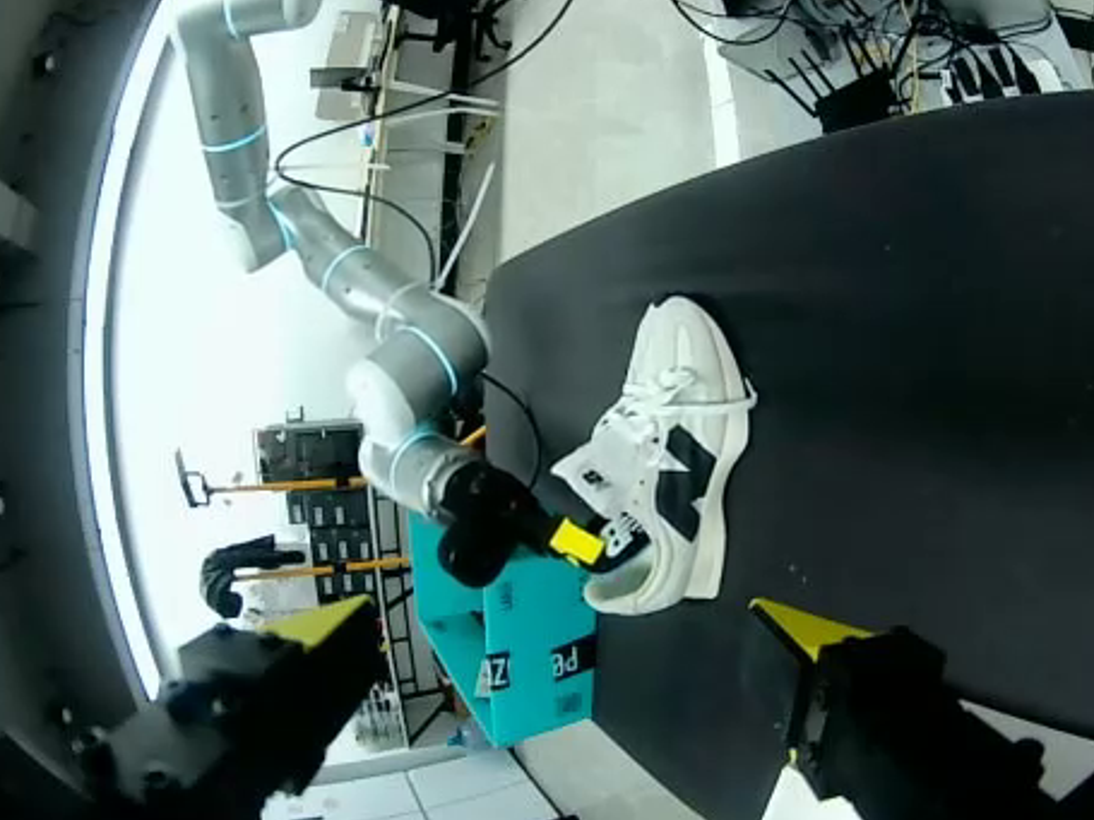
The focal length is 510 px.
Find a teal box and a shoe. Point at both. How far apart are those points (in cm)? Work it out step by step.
Teal box: at (513, 640), depth ≈ 58.7 cm
Shoe: at (657, 455), depth ≈ 41.9 cm
Difference across the image ≈ 27.5 cm
Depth difference = 58.7 − 41.9 = 16.8 cm
Straight-line distance = √(difference across the image² + depth difference²) = √(27.5² + 16.8²) = 32.2 cm
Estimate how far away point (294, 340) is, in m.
2.875
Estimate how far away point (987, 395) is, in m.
0.228
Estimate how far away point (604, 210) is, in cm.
185.5
